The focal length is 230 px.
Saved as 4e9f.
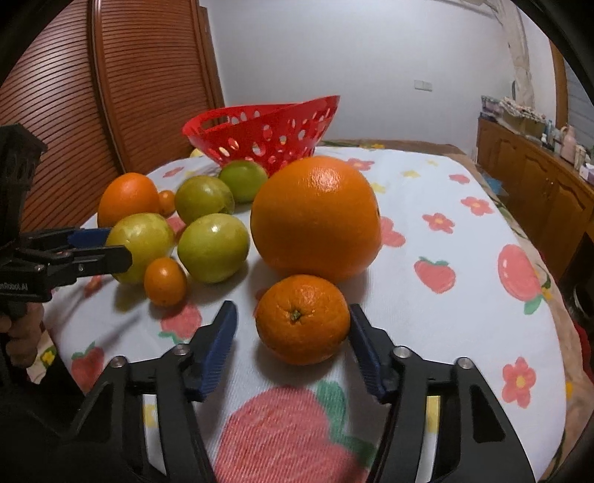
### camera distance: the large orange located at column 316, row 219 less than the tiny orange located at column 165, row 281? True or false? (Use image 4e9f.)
True.

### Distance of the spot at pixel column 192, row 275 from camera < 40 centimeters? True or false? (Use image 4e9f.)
True.

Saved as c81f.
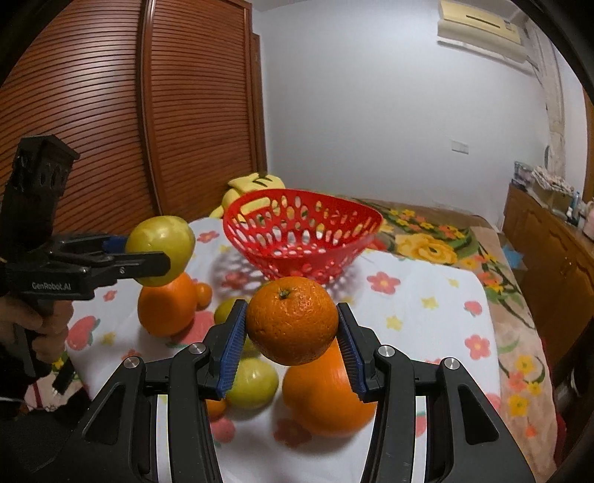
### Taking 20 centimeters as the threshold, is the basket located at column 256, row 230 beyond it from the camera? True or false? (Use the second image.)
True.

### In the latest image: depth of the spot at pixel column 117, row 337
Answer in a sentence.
The spot at pixel column 117, row 337 has a depth from the camera of 24.0 centimeters.

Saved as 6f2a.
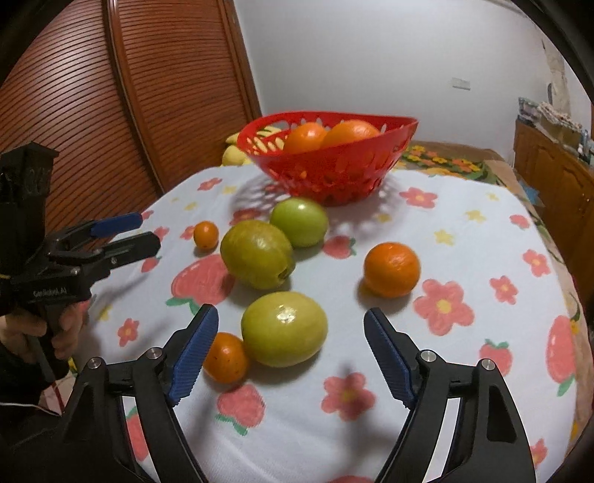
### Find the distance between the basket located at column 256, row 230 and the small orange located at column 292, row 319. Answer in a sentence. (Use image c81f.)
The distance of the basket located at column 256, row 230 from the small orange located at column 292, row 319 is about 31.9 centimeters.

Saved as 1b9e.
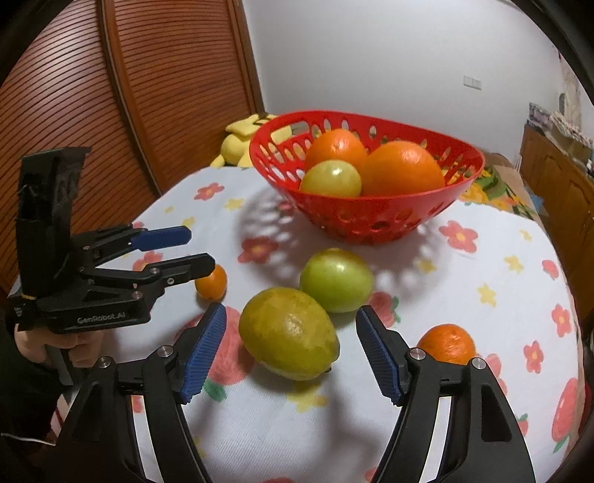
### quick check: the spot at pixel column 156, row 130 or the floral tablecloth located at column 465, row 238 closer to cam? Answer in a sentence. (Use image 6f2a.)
For the spot at pixel column 156, row 130 versus the floral tablecloth located at column 465, row 238, closer to the camera is the floral tablecloth located at column 465, row 238.

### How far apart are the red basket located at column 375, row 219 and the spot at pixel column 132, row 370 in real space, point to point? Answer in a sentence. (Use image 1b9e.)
The distance from the red basket located at column 375, row 219 to the spot at pixel column 132, row 370 is 16.7 centimeters.

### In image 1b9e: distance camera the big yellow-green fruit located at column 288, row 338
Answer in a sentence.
Along the camera's viewing axis, the big yellow-green fruit located at column 288, row 338 is 11.9 centimeters out.

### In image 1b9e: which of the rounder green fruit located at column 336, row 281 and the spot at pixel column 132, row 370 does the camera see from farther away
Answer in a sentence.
Given the rounder green fruit located at column 336, row 281 and the spot at pixel column 132, row 370, the farther one from the lens is the rounder green fruit located at column 336, row 281.

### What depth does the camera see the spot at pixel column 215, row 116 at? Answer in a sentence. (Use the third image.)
The spot at pixel column 215, row 116 sits 95.6 centimeters from the camera.

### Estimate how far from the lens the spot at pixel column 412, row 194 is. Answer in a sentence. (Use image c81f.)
The spot at pixel column 412, row 194 is at a depth of 188.3 centimeters.

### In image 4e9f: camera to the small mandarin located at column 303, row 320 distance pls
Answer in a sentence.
The z-distance from the camera to the small mandarin located at column 303, row 320 is 9.1 centimeters.

